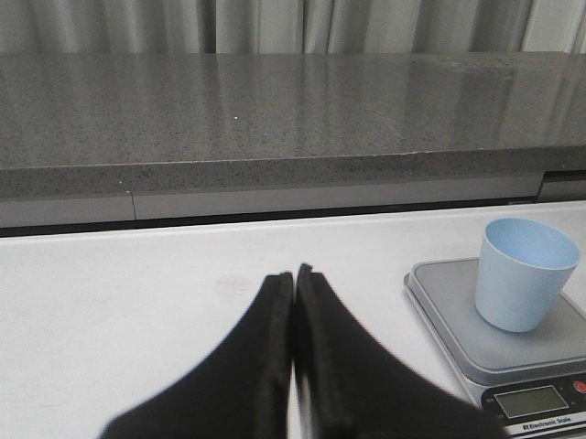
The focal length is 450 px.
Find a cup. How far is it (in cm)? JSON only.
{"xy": [515, 296], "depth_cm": 38.0}
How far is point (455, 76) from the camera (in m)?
0.959
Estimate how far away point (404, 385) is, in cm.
6.8
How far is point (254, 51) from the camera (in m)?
1.132
